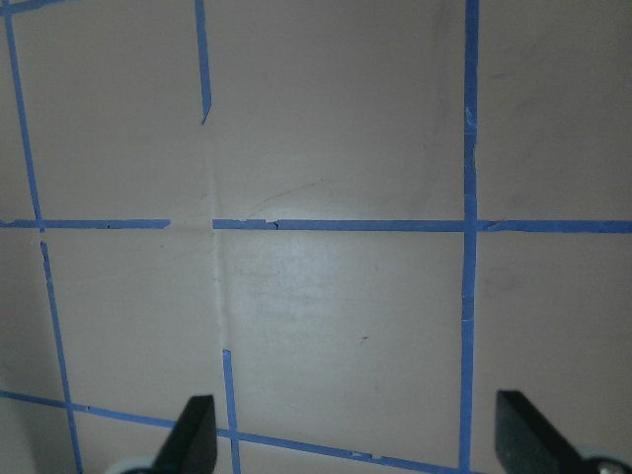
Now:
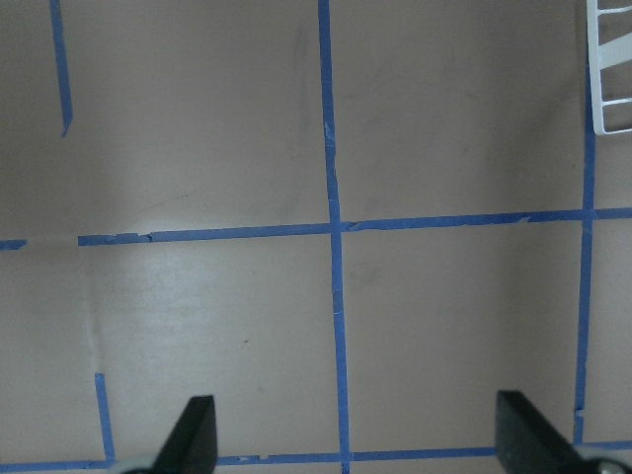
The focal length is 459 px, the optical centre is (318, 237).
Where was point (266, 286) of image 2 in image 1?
[388, 284]
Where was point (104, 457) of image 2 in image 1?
[228, 427]
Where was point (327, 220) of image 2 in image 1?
[461, 217]
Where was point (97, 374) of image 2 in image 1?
[224, 350]
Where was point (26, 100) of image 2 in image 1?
[172, 89]
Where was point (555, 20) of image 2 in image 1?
out of view
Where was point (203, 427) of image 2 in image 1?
on the gripper
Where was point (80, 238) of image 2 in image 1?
[214, 221]
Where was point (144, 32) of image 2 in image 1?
[279, 16]
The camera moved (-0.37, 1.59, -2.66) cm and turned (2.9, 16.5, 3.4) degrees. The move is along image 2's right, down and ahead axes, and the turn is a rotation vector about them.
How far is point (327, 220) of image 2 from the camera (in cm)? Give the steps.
In image 1: (461, 217)
Lens distortion: small
With the camera's turn undone = (461, 217) rotated by (-2.9, -16.5, -3.4) degrees = (324, 237)
Disparity in y = 237 - 220 = 17 px
Pixels from centre = 237 - 237 = 0 px
Depth = (focal length * move down - pixels from centre * move ahead) / disparity = (459 * 1.59 - 0 * (-2.66)) / 17 = (729.81 - 0) / 17 = 729.81 / 17 = 42.9 cm
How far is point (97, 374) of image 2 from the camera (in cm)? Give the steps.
In image 1: (224, 350)
Lens distortion: small
With the camera's turn undone = (224, 350) rotated by (-2.9, -16.5, -3.4) degrees = (79, 399)
Disparity in y = 399 - 374 = 25 px
Pixels from centre = 399 - 237 = 162 px
Depth = (focal length * move down - pixels from centre * move ahead) / disparity = (459 * 1.59 - 162 * (-2.66)) / 25 = (729.81 - (-430.92)) / 25 = 1160.73 / 25 = 46.4 cm
